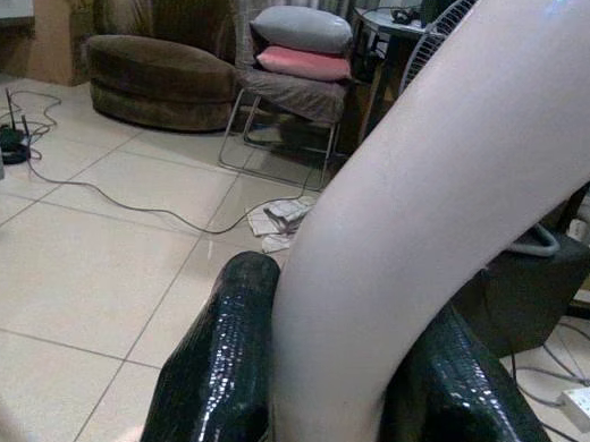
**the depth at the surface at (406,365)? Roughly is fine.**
~7 cm

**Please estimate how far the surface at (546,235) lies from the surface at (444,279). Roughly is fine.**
~111 cm

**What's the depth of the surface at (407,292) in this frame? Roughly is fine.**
~6 cm

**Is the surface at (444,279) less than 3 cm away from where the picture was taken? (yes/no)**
no

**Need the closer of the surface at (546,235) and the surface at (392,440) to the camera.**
the surface at (392,440)

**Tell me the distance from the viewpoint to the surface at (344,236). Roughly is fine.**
~6 cm

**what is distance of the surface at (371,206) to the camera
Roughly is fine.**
~6 cm

